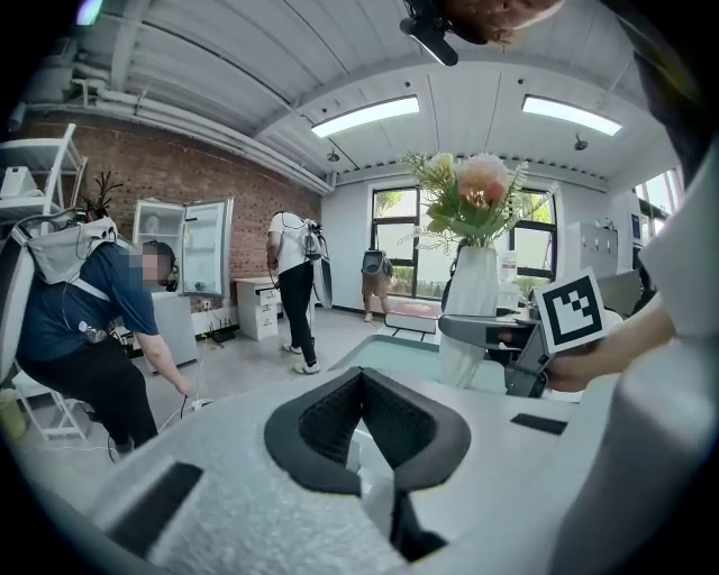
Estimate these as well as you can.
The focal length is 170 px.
the point at <460, 283> camera depth - 0.21 meters
dist the point at <280, 372> to the point at <391, 284> - 2.43 meters
the point at <418, 197> to the point at <372, 228> straight line - 1.07 meters
